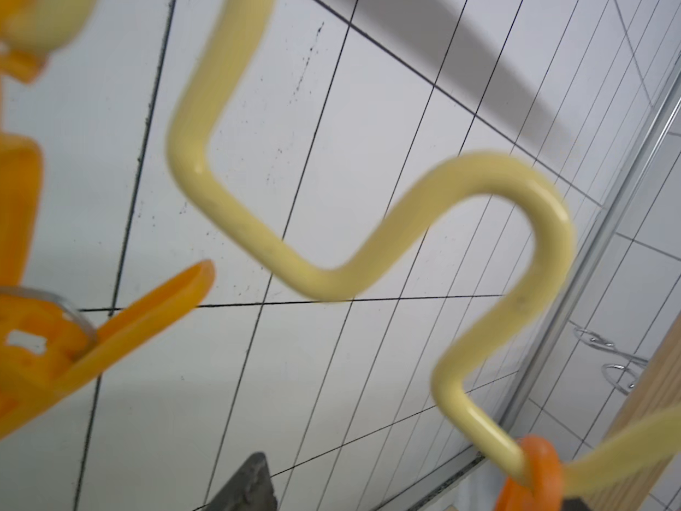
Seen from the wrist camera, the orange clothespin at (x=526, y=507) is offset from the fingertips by 2.6 centimeters to the right.
